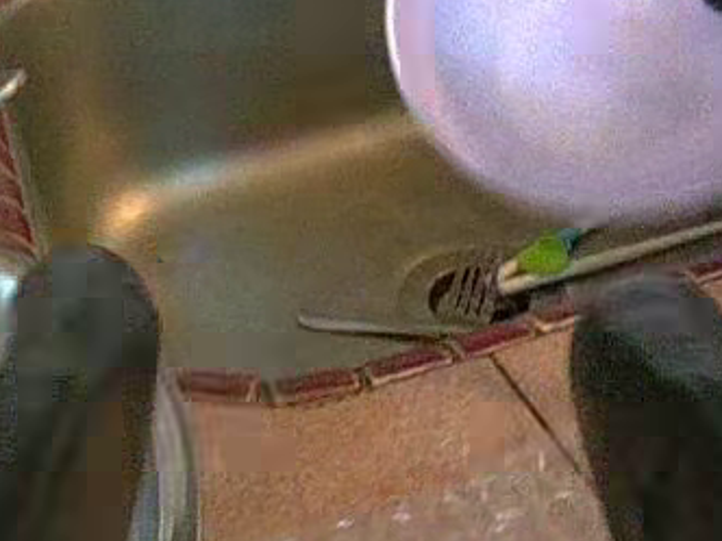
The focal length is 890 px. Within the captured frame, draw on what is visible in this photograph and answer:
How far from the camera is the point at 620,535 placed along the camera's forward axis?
0.090m

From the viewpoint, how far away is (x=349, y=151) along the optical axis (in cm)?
51.4

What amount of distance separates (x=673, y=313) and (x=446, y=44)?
21.9cm

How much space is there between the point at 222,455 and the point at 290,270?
11.43 inches

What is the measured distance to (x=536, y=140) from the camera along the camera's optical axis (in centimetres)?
30.2

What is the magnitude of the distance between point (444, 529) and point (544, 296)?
0.297m

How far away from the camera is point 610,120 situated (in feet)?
0.992

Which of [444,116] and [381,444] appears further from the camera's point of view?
[444,116]

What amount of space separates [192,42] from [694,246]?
0.913 ft

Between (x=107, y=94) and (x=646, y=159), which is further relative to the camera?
(x=107, y=94)

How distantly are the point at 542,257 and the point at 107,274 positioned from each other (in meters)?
0.379

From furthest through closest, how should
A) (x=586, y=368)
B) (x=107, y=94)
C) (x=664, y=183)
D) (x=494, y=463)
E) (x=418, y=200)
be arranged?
(x=418, y=200)
(x=107, y=94)
(x=664, y=183)
(x=494, y=463)
(x=586, y=368)

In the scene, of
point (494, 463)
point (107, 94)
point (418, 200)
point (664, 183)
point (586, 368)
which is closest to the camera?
point (586, 368)

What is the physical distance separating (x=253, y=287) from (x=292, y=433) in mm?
276

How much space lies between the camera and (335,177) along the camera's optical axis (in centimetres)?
50.8

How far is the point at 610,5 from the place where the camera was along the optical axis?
0.302 meters

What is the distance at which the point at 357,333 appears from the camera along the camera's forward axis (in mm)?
420

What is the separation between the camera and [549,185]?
0.289m

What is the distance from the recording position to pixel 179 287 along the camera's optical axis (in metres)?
0.437

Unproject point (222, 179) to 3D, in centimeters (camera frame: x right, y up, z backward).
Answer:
(-7.7, 5.1, -48.5)

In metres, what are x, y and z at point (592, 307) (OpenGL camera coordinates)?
(0.027, -0.004, -0.106)

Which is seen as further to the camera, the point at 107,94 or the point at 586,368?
the point at 107,94

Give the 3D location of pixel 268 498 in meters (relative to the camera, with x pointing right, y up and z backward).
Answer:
(-0.017, -0.042, -0.158)
